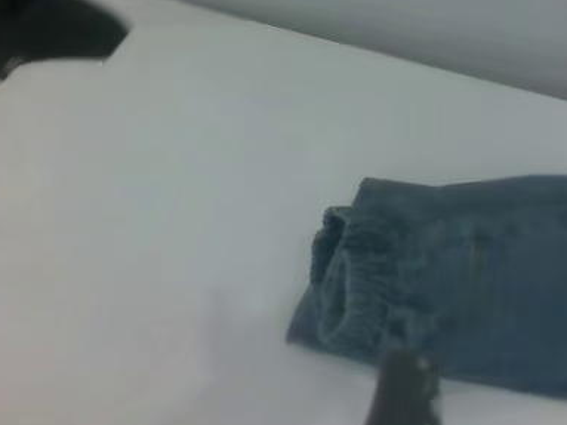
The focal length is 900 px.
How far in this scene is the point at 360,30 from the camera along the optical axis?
0.998 meters

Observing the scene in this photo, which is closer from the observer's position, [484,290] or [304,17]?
[484,290]

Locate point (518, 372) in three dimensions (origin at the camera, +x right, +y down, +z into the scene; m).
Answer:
(0.177, 0.120, 0.678)

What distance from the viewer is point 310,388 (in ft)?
2.461

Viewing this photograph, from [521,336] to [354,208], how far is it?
192mm

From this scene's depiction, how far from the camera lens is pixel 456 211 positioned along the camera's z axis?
0.758 m

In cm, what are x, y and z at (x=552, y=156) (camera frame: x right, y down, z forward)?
(24.5, -5.1, 80.9)

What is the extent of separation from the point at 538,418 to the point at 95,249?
0.454 m

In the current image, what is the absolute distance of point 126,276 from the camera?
87.3 cm

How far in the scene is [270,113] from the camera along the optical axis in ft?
3.083

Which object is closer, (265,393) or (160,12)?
(265,393)

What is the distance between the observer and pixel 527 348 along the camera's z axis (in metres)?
0.677

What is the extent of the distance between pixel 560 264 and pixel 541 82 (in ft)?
0.954

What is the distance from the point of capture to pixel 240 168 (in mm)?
909

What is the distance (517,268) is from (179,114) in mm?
427

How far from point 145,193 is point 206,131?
0.092 m

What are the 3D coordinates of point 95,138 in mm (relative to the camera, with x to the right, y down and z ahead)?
(-204, -81, 993)

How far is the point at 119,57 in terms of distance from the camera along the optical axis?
1.058 meters

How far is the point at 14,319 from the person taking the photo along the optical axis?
88.5 centimetres

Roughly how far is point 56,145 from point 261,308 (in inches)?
13.40
